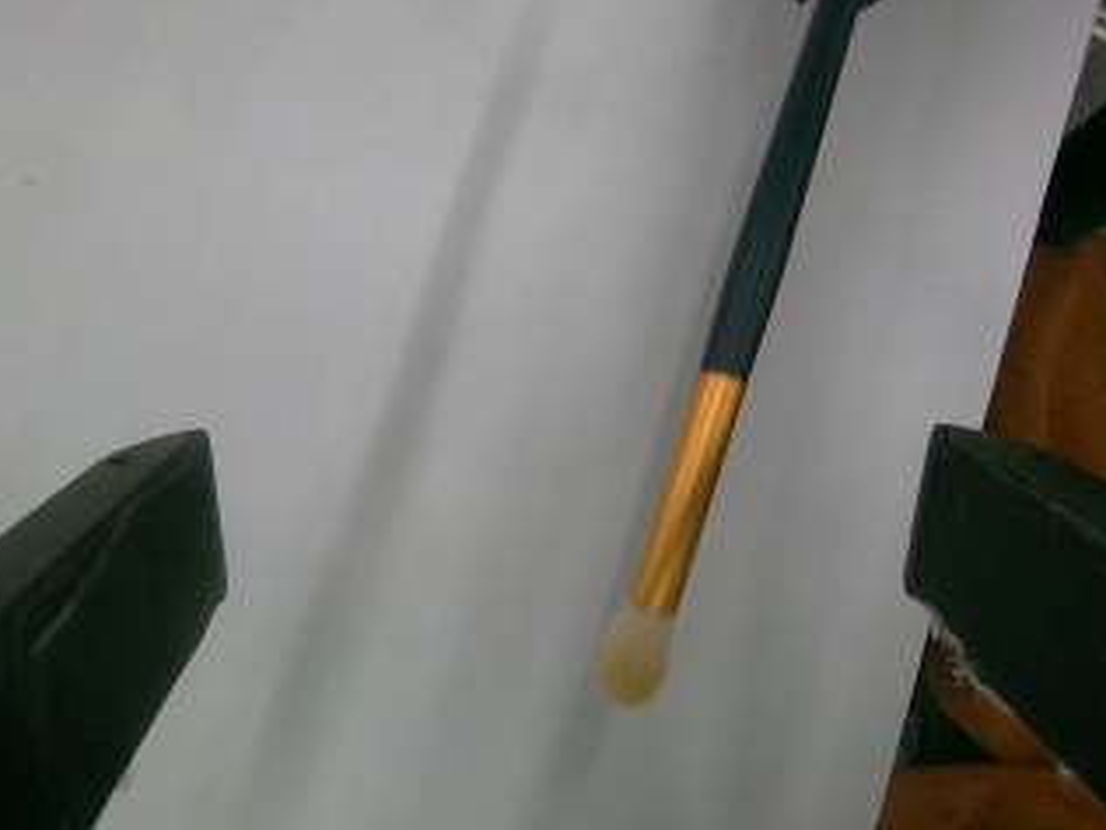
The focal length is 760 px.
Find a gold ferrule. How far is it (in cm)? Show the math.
Pixel: (694, 474)
Edge pixels: (651, 610), (724, 376)
Apparent size = sqrt((724 - 651)**2 + (610 - 376)**2) = 245 px
True size ~ 3.7 cm
Distance = focal length * true size / apparent size = 760 * 3.7 / 245 = 11.5 cm
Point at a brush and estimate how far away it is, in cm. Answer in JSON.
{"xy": [740, 341], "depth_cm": 11.4}
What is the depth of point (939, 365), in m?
0.20
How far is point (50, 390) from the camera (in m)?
0.16
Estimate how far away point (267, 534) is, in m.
0.16
